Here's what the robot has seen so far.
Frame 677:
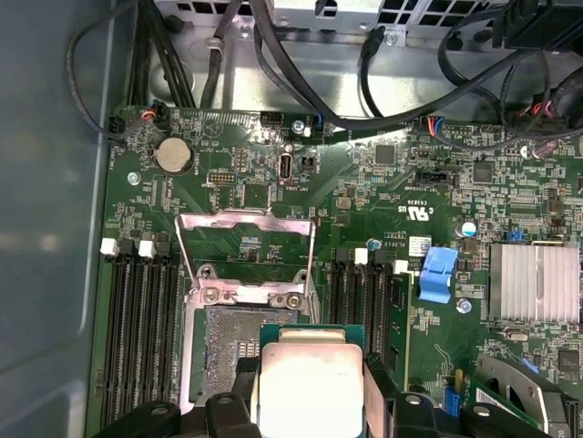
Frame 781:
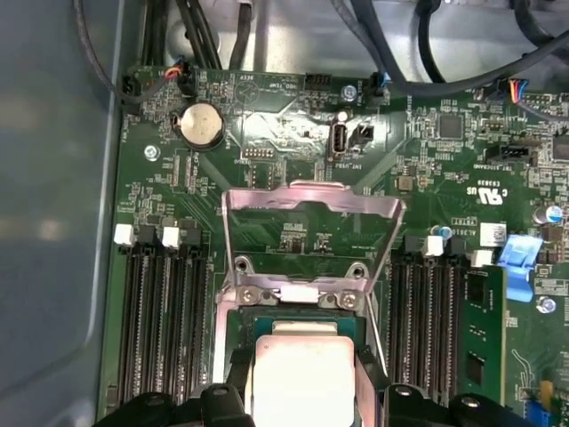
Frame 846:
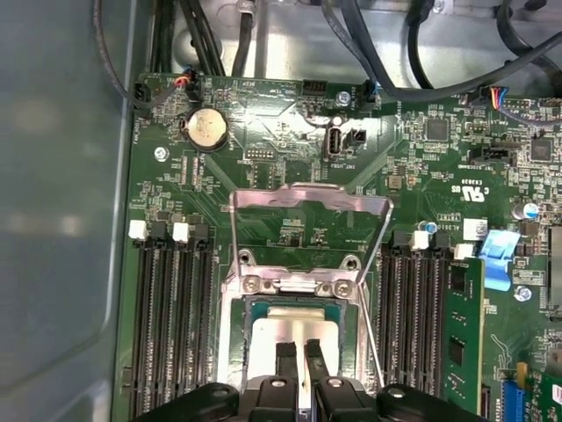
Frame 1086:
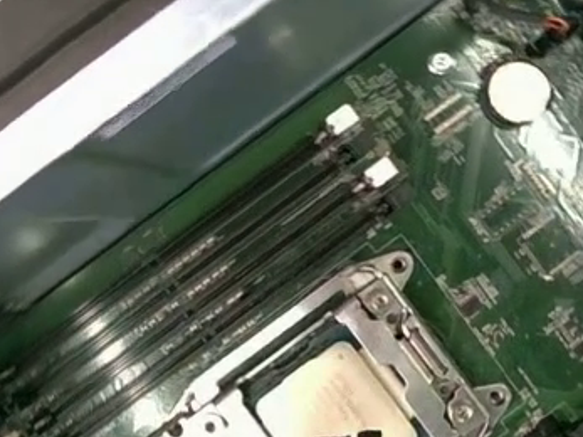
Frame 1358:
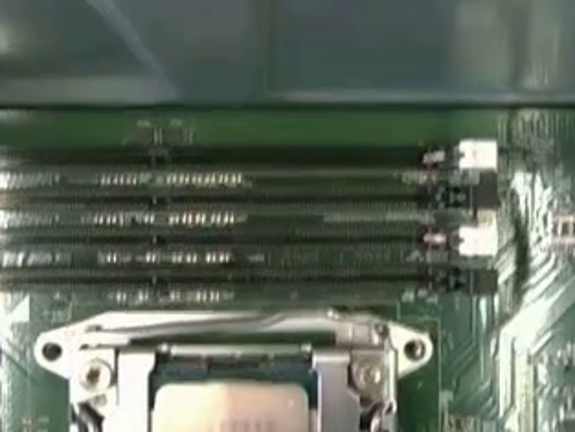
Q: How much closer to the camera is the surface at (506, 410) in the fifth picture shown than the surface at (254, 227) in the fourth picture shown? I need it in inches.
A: 1.2 inches
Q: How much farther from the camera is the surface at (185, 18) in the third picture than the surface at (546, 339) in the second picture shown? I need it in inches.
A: 1.1 inches
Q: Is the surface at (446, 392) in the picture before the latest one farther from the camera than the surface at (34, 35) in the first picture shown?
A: yes
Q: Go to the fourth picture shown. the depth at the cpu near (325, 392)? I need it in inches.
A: roughly 8.6 inches
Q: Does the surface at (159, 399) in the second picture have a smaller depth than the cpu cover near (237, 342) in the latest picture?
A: yes
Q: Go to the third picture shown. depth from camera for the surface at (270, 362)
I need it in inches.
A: roughly 6.7 inches
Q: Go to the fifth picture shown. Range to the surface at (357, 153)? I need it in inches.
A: roughly 7.4 inches
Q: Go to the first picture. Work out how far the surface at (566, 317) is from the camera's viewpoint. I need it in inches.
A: roughly 7.7 inches
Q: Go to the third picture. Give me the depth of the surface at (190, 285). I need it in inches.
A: roughly 7.0 inches
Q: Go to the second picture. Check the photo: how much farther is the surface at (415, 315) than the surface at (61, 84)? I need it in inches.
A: roughly 1.4 inches
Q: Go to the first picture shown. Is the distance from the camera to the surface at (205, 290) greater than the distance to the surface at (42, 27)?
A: yes
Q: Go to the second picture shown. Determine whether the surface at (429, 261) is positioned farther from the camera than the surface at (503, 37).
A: no
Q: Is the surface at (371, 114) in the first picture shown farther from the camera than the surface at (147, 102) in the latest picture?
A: yes
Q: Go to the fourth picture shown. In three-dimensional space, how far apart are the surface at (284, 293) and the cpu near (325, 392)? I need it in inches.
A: roughly 1.4 inches
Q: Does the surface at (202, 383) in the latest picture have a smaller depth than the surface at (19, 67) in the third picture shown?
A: no
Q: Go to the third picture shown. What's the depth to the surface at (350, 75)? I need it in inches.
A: roughly 7.9 inches
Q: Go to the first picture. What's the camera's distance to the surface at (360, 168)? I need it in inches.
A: roughly 8.3 inches
